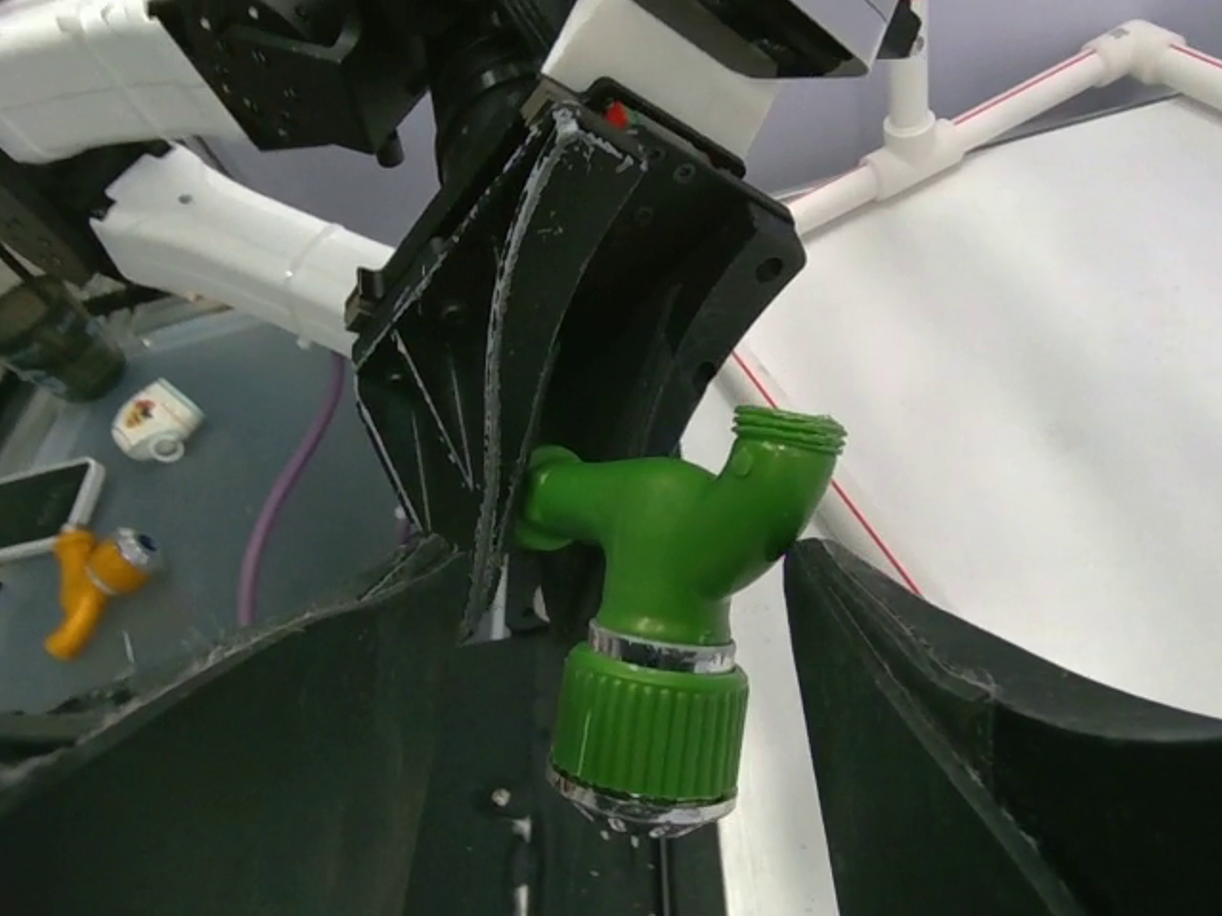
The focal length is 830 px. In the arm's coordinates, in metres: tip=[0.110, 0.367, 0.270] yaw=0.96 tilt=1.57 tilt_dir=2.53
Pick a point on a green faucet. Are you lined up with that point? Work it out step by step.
Green faucet: pixel (691, 528)
Going straight down, the gripper lands at: (622, 554)
Gap right in the image ≈ 0.014 m
Gap up in the image ≈ 0.001 m
Image right, in the arm's axes = (cos(yaw), sin(yaw)) = (cos(0.96), sin(0.96)) = (0.574, 0.819)
Image up, in the arm's axes = (-sin(yaw), cos(yaw)) = (-0.819, 0.574)
Move = gap right × image right + gap up × image up = 0.014 × (0.574, 0.819) + 0.001 × (-0.819, 0.574) = (0.007, 0.012) m
Goal = tip + move = (0.110, 0.367) + (0.007, 0.012) = (0.117, 0.379) m
Length of the move = √(0.007² + 0.012²) = 0.014 m
Lined up (within 0.02 m)? 0.014 < 0.02, so yes
